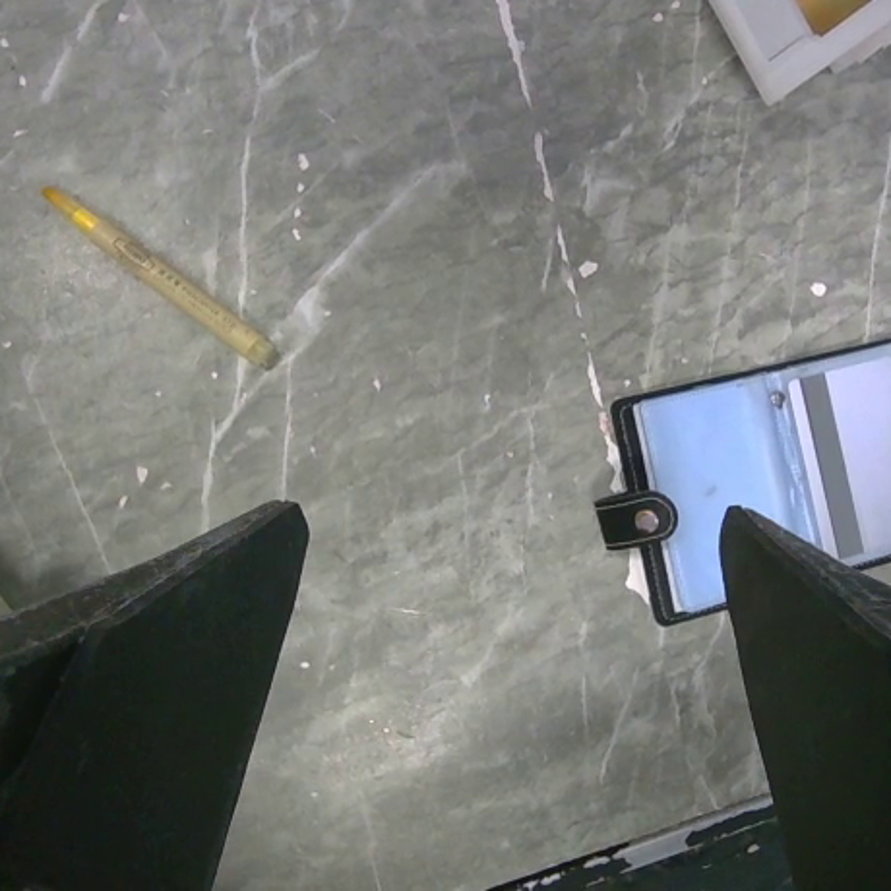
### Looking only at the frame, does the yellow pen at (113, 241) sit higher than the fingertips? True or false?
true

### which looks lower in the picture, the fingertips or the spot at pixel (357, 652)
the spot at pixel (357, 652)

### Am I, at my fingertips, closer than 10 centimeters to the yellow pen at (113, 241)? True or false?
false

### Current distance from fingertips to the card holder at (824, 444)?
23.7 centimeters

